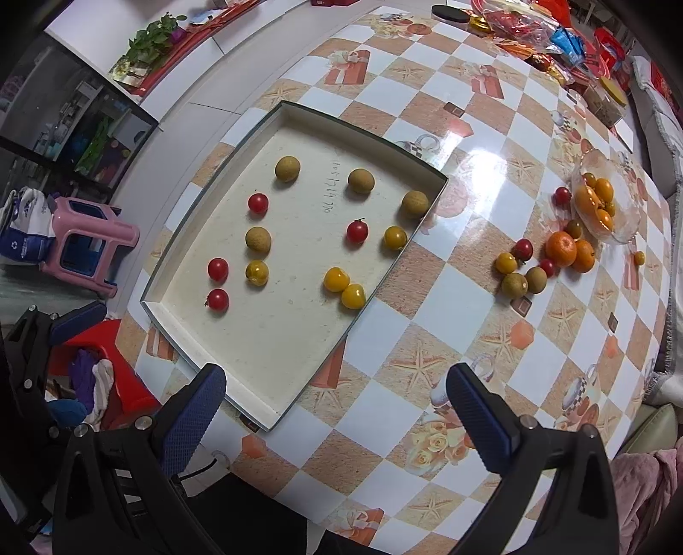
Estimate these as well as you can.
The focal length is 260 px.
Please identify which of the point at (290, 112) and the point at (527, 338) is nearest the camera. Answer in a sentence.
=> Between the point at (290, 112) and the point at (527, 338), the one more in the foreground is the point at (527, 338).
Which is nearest the camera out of the point at (485, 326) and the point at (209, 330)? Answer in a sentence.
=> Comparing how far the point at (485, 326) and the point at (209, 330) are from the camera, the nearer is the point at (485, 326).
how far apart the point at (527, 338) and the point at (303, 234)
Answer in a sentence.
=> Measured in 3D, the distance from the point at (527, 338) to the point at (303, 234) is 10.2 inches.
Please tell me the depth of the point at (303, 234) as seen from the camera. Answer in a sentence.
=> The camera depth at the point at (303, 234) is 10.1 inches.
From this vantage point, how far off is the point at (271, 435)? Answer in a sentence.
=> The point at (271, 435) lies at roughly 9.7 inches from the camera.
